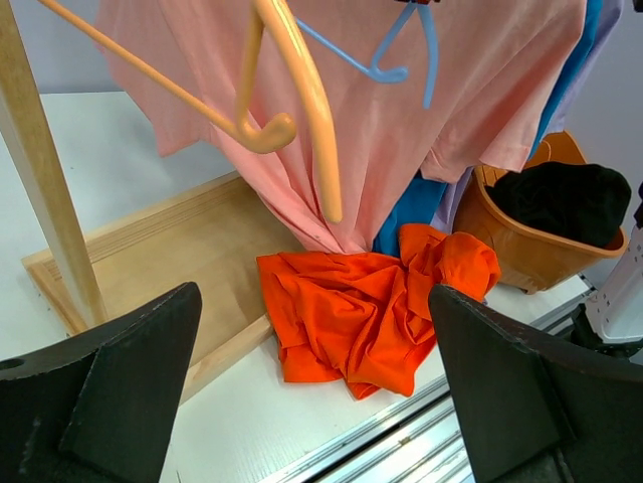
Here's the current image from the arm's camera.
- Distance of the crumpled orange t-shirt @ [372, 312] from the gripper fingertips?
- Around 35.4 centimetres
